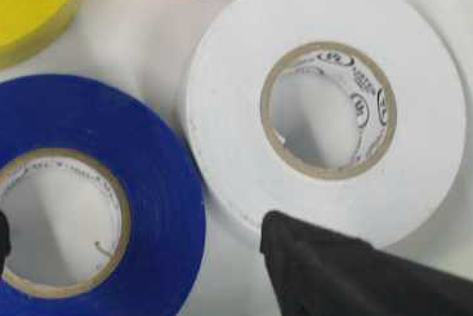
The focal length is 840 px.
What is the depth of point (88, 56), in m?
0.232
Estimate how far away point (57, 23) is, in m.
0.217
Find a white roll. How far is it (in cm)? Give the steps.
Location: (223, 114)
Opposite edges: (185, 100), (466, 115)
Apparent span = sqrt((466 - 185)**2 + (115 - 100)**2) = 281 px
Real span ~ 7.8 cm
Depth = focal length * real span / apparent span = 840 * 7.8 / 281 = 23.3 cm
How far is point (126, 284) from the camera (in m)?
0.204
